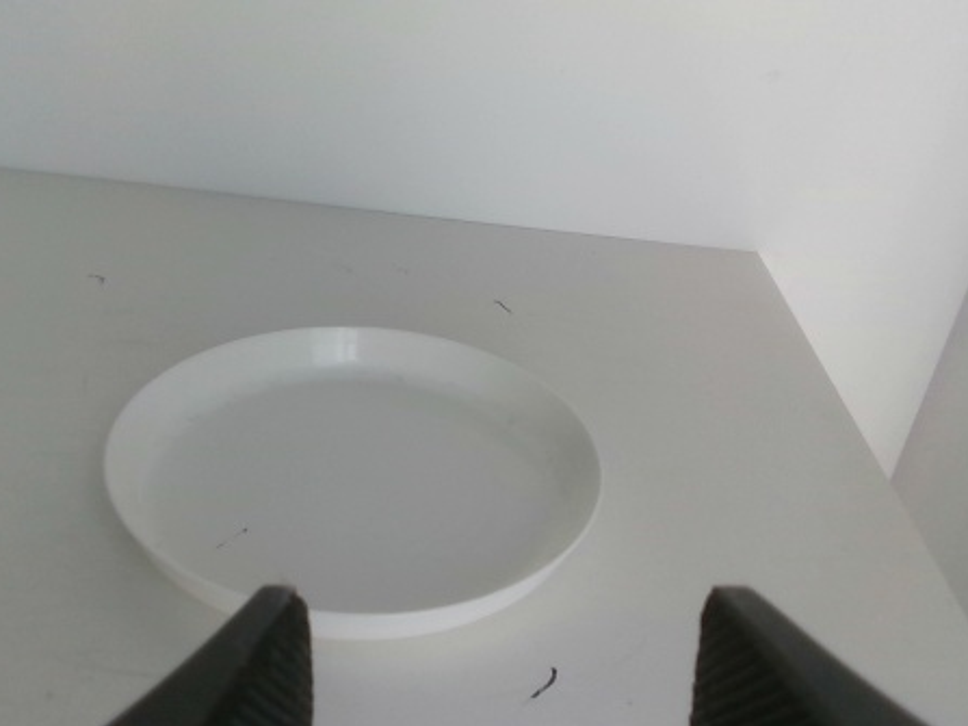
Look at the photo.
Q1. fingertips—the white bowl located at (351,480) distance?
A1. approx. 27.1 centimeters

